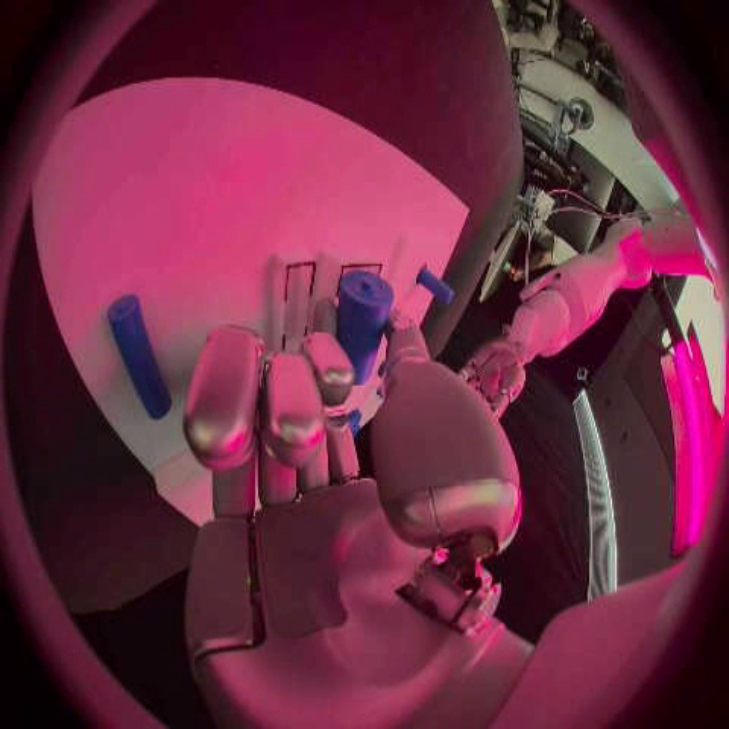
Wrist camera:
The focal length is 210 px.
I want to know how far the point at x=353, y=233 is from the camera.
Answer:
~134 millimeters
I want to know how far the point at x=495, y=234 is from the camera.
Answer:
~458 millimeters
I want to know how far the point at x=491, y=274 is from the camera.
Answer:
~1312 millimeters
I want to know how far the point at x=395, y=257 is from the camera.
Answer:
~185 millimeters
